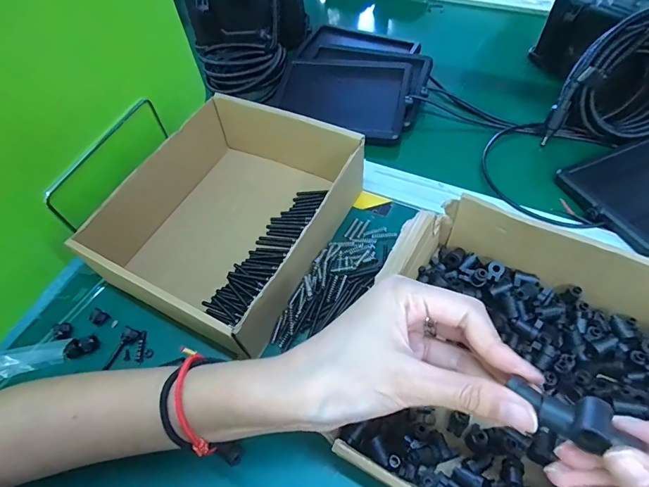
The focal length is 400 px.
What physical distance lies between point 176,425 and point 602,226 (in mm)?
388

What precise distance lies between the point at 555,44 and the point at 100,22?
1.682ft

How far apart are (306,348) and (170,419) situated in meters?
0.08

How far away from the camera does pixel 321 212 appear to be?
12.64 inches

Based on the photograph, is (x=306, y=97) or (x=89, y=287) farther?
(x=306, y=97)

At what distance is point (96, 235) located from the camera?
1.145ft

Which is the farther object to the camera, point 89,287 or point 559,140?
point 559,140

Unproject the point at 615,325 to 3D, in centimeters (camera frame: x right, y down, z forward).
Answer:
(21.7, 6.1, 29.6)

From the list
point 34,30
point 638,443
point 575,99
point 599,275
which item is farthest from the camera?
point 575,99

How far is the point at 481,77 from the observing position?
1.04m

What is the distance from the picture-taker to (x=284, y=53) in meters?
0.52

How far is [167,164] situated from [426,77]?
1.073 ft

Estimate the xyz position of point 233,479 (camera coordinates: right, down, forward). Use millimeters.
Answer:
(-66, 171, 286)

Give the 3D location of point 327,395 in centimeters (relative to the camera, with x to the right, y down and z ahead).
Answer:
(0.2, 7.3, 19.0)

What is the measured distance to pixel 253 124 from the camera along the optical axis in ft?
1.43

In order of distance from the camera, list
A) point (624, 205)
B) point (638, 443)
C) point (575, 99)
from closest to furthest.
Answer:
point (638, 443), point (624, 205), point (575, 99)

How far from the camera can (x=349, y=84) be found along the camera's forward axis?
0.50 m

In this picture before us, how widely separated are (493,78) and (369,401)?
1071mm

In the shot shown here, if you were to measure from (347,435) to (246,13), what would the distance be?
1.884 ft

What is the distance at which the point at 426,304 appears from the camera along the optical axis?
0.683 feet

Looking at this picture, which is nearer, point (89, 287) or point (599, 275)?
point (599, 275)

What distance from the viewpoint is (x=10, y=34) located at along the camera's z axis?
23.5 centimetres

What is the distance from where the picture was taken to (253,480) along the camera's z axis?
0.29 meters
